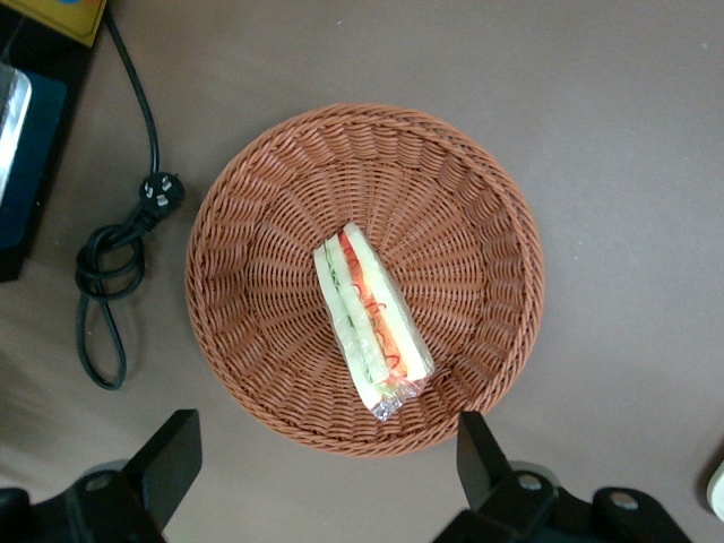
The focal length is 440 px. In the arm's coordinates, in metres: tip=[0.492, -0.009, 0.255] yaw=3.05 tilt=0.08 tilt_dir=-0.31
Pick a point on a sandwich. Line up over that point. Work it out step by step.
Sandwich: at (368, 318)
Going straight down, the gripper lands at: (363, 317)
Error right in the image ~ 0.004 m
Error up in the image ~ -0.001 m
Image right, in the arm's axes = (cos(yaw), sin(yaw)) = (cos(3.05), sin(3.05)) = (-0.996, 0.091)
Image up, in the arm's axes = (-sin(yaw), cos(yaw)) = (-0.091, -0.996)
Move = error right * image right + error up * image up = 0.004 * (-0.996, 0.091) + (-0.001) * (-0.091, -0.996) = (-0.004, 0.001) m
New position = tip + move = (0.492, -0.009) + (-0.004, 0.001) = (0.488, -0.008) m
Distance to move = sqrt((-0.004)**2 + 0.001**2) = 0.004 m
Lined up before the move (within 0.02 m)? 0.004 < 0.02, so yes
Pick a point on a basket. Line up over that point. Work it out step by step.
Basket: at (261, 284)
Going straight down, the gripper lands at: (363, 317)
Error right in the image ~ -0.099 m
Error up in the image ~ 0.010 m
Image right, in the arm's axes = (cos(yaw), sin(yaw)) = (cos(3.05), sin(3.05)) = (-0.996, 0.091)
Image up, in the arm's axes = (-sin(yaw), cos(yaw)) = (-0.091, -0.996)
Move = error right * image right + error up * image up = -0.099 * (-0.996, 0.091) + 0.010 * (-0.091, -0.996) = (0.098, -0.019) m
New position = tip + move = (0.492, -0.009) + (0.098, -0.019) = (0.590, -0.028) m
Distance to move = sqrt(0.098**2 + (-0.019)**2) = 0.100 m
Lined up before the move (within 0.02 m)? 0.100 >= 0.02, so no
